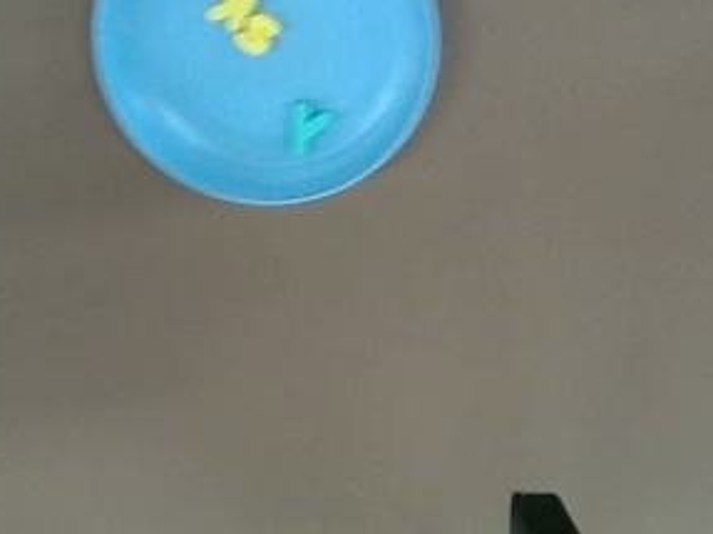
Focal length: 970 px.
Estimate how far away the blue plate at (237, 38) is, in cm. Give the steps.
Actual span: about 19.9 cm
Endpoints: (93, 38), (440, 38)
Apparent span = 440 - 93 = 347 px
Distance from the camera = focal length * actual span / apparent span = 970 * 19.9 / 347 = 55.6 cm
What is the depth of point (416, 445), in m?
0.68
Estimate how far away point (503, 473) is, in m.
0.68
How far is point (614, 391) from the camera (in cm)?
65.3
